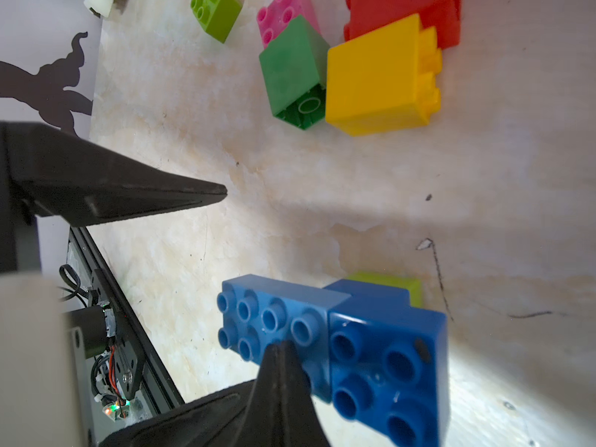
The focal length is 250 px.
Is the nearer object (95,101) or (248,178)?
(248,178)

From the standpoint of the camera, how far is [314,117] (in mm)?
156

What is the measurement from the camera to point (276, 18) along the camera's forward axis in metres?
0.151

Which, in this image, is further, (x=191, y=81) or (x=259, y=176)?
(x=191, y=81)

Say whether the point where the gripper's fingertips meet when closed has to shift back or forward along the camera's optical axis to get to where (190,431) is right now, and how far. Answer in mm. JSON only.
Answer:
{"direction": "forward", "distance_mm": 22}

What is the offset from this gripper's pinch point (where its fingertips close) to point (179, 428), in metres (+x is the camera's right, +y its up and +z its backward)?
(-0.050, -0.043, -0.021)

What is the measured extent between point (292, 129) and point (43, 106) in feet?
1.789

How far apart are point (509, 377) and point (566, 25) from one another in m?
0.127

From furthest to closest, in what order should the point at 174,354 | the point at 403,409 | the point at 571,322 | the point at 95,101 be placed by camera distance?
1. the point at 95,101
2. the point at 174,354
3. the point at 571,322
4. the point at 403,409

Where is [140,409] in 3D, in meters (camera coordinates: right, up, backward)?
(-0.196, -0.214, -0.303)

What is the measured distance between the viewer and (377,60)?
0.347 feet

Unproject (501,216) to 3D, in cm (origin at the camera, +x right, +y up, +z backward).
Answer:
(8.4, 0.3, -11.0)

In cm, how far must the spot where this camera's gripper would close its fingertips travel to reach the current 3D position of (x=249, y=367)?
12.0

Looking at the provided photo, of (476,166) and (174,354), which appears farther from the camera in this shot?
(174,354)

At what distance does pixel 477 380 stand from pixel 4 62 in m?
0.685

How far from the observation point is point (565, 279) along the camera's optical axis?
0.329 ft

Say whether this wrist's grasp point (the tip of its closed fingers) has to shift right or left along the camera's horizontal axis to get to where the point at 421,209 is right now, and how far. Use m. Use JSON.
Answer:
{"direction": "right", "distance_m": 0.066}

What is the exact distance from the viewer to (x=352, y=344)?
8.6 cm

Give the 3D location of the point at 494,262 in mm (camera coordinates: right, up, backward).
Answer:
(82, -15, -112)

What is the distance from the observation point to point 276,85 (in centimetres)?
13.8

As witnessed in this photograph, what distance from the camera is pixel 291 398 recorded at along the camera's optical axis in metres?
0.068

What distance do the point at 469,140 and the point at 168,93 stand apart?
287mm

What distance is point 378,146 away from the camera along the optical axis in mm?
138

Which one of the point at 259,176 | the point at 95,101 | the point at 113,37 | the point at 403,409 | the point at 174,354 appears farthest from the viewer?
the point at 95,101

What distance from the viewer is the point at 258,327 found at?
11.0 cm

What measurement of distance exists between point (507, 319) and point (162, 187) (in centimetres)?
15.3

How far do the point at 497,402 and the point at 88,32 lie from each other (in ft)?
2.286
